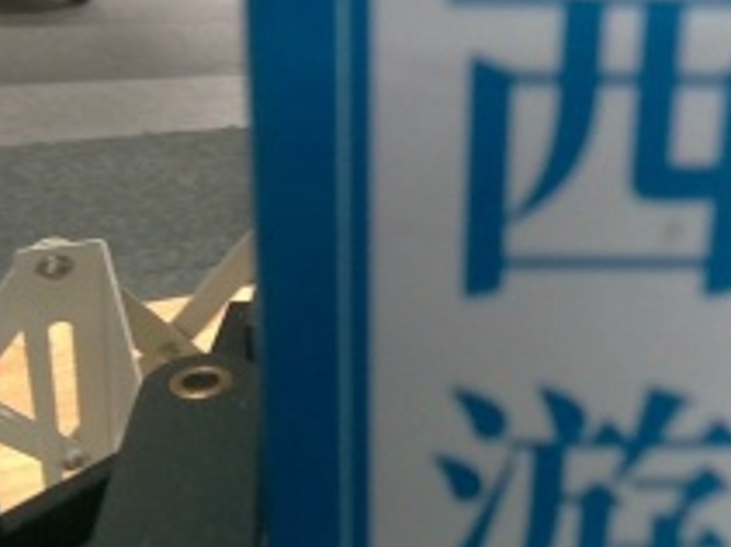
- Would the point at column 119, row 216 be more than 3 metres from the camera in this shot? Return a boolean.
= False
- Say the depth of the point at column 420, row 181. Give it in meters. Just the number.
= 0.05
- Give the depth of the point at column 105, row 32 relative to the camera. Give it in meters. Just the number.
= 1.75
- What's the camera's distance to the point at column 486, row 330 (meters)? Just the number.
= 0.05
- Calculate the distance from the point at column 420, row 181 to the point at column 511, row 482. Give it in meters. Just the number.
= 0.02
- What distance is the point at column 511, row 482 from the camera at (meters)? Just the number.
= 0.05
